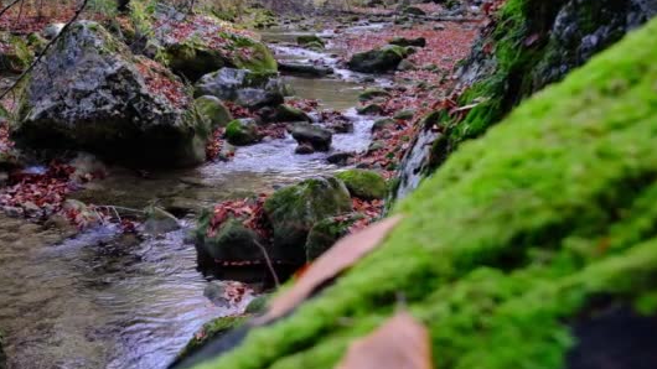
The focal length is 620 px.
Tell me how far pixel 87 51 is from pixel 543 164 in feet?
36.3

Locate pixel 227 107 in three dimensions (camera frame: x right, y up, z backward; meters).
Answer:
(-2.52, 1.93, -15.32)

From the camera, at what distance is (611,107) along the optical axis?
1.30 m

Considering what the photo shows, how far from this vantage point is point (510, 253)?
112cm

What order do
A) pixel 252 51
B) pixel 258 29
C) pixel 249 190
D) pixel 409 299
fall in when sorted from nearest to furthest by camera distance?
1. pixel 409 299
2. pixel 249 190
3. pixel 252 51
4. pixel 258 29

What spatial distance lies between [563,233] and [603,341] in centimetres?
25

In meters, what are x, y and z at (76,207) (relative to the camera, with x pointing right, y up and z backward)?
(-3.79, -0.34, -9.15)

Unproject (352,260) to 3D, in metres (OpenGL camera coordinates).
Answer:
(0.05, -0.16, -1.31)

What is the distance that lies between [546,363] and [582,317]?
0.10 meters

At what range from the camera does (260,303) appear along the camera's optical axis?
5937 mm

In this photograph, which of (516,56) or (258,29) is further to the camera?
(258,29)

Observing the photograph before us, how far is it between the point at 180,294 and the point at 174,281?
1.06 feet

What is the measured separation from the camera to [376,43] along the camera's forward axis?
92.8 ft

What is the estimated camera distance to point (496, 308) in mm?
1007

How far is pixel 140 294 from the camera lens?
6.91 meters

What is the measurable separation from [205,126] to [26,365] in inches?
295

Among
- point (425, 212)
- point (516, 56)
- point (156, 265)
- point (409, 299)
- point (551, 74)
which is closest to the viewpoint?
point (409, 299)

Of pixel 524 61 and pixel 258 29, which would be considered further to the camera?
pixel 258 29

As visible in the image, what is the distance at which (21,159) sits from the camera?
36.2 ft

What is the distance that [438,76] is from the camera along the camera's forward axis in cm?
2072

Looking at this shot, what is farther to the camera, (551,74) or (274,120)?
(274,120)

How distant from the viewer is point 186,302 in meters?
6.77

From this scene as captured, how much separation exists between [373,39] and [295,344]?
29746 mm
